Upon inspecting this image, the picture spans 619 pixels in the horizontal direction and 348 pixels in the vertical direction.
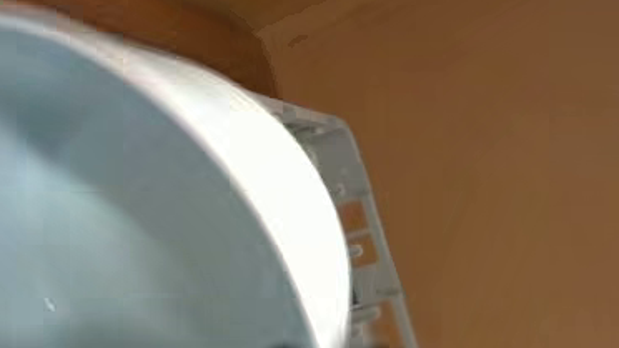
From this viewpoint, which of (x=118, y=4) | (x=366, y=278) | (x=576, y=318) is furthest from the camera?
(x=576, y=318)

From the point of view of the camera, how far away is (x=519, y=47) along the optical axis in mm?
539

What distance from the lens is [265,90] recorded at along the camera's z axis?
2.003ft

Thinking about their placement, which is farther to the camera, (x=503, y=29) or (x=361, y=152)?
(x=361, y=152)

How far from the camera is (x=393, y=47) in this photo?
1.915 ft

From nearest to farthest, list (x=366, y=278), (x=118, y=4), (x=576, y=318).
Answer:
(x=118, y=4) → (x=366, y=278) → (x=576, y=318)

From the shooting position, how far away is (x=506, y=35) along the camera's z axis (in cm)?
54.3

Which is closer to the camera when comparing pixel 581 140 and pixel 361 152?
pixel 581 140

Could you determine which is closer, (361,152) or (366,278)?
(366,278)

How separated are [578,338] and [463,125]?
24.6cm

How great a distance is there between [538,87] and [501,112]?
43 mm

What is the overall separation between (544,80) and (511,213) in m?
0.139

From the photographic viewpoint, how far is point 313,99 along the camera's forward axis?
0.618m

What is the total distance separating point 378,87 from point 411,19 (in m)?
0.081

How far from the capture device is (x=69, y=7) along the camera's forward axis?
14.21 inches

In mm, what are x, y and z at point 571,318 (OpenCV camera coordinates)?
(267, 147, 537)

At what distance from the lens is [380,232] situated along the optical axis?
493mm

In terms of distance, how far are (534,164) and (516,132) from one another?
0.037m

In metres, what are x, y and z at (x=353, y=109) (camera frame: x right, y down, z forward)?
(0.050, -0.073, 0.603)

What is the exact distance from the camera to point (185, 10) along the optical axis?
19.89 inches

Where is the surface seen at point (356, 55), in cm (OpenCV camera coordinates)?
(5.3, -13.1, 59.8)

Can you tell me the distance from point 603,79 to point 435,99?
0.538 ft

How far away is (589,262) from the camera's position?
1.733ft
